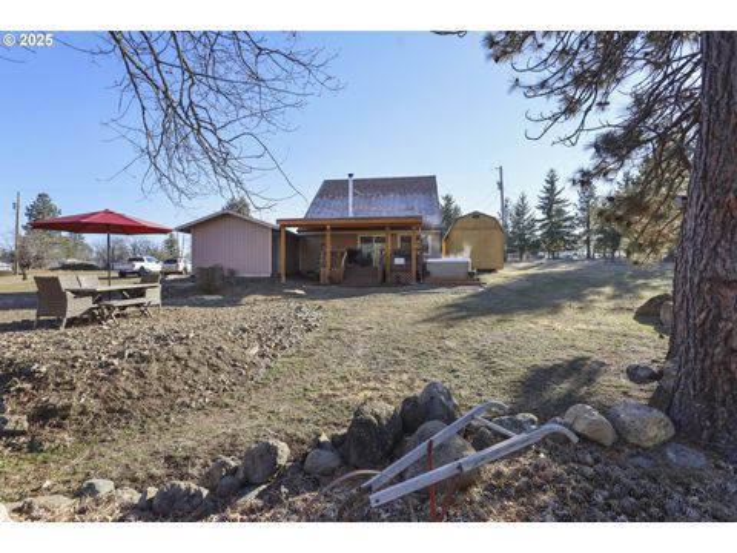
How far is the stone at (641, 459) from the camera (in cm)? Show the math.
Edges: (627, 458), (657, 462)
True size ≈ 19.6 cm
Apparent size = √((657 − 627)² + (462 − 458)²) = 30 px
Focal length ≈ 380 px
Depth = focal length × true size ÷ apparent size = 380 × 19.6 ÷ 30 = 248.3 cm
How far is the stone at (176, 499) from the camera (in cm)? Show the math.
Edges: (152, 499), (207, 499)
True size ≈ 34.6 cm
Apparent size = 207 − 152 = 55 px
Depth = focal length × true size ÷ apparent size = 380 × 34.6 ÷ 55 = 239.1 cm
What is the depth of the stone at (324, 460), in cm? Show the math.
Edges: (303, 462), (341, 462)
True size ≈ 25.8 cm
Apparent size = 341 − 303 = 38 px
Depth = focal length × true size ÷ apparent size = 380 × 25.8 ÷ 38 = 258.0 cm
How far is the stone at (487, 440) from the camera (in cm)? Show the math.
Edges: (470, 437), (503, 437)
True size ≈ 22.6 cm
Apparent size = 503 − 470 = 33 px
Depth = focal length × true size ÷ apparent size = 380 × 22.6 ÷ 33 = 260.2 cm
